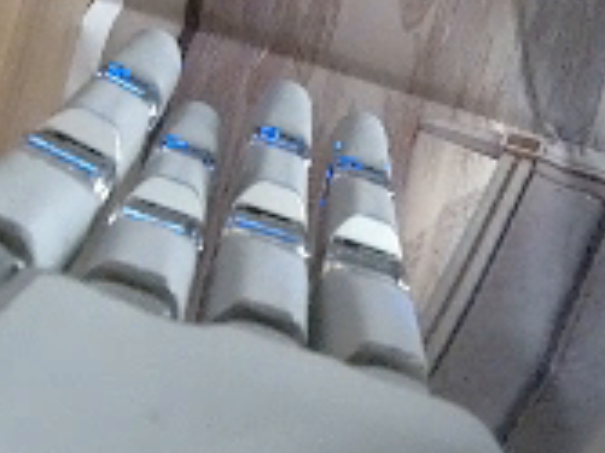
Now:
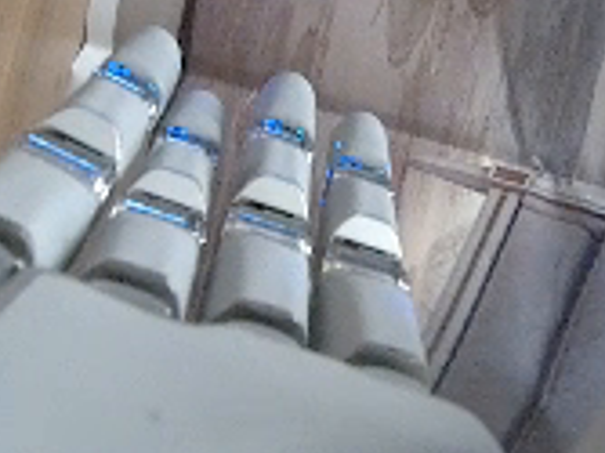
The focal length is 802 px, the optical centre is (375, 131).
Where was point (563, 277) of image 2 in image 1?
[574, 245]
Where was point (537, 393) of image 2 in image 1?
[546, 362]
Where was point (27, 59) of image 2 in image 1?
[36, 5]
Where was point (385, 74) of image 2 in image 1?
[398, 36]
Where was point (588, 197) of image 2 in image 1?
[602, 166]
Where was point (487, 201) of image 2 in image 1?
[498, 167]
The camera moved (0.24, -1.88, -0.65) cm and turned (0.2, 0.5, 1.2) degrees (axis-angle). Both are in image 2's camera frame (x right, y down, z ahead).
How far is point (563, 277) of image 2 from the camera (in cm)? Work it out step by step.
Same point in image 1: (574, 245)
Lens distortion: small, but non-square pixels can throw off triangulation
Depth ≈ 46.6 cm
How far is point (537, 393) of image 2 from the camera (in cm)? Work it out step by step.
Same point in image 1: (546, 362)
Lens distortion: small, but non-square pixels can throw off triangulation
Depth ≈ 45.2 cm
